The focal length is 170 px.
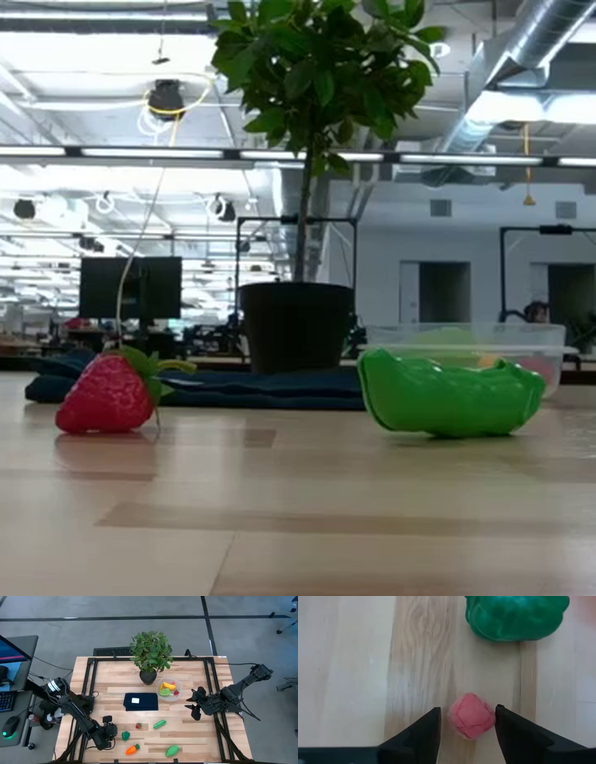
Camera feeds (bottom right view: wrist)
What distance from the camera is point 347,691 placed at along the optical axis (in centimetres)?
12.3

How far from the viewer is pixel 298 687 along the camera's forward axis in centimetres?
12.5

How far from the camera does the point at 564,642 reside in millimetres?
119

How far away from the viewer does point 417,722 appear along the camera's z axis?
0.270ft

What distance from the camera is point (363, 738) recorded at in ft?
0.39

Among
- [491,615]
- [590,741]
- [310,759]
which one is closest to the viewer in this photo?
[310,759]

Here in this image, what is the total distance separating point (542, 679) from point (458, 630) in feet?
0.23

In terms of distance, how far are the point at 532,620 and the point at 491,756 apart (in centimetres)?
8.8

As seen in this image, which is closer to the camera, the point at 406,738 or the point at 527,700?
the point at 406,738

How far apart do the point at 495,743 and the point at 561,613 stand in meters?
0.09

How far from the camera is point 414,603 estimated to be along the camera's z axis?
128 mm

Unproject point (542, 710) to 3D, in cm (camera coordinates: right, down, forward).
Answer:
(6.6, 2.1, 11.5)

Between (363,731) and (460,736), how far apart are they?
0.223 ft

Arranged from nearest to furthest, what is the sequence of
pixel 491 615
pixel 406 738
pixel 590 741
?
pixel 406 738 → pixel 491 615 → pixel 590 741

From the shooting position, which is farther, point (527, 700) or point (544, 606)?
point (527, 700)

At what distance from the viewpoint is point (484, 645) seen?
0.12 meters

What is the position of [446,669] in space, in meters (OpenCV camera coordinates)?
(0.000, -0.007, 0.121)

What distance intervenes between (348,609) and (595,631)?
0.601 feet

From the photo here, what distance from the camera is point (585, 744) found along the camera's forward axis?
0.11 meters

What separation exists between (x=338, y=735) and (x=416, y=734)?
0.08m

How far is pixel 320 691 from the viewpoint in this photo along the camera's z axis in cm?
12.4

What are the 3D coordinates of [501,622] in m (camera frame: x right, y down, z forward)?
(0.028, -0.030, 0.087)
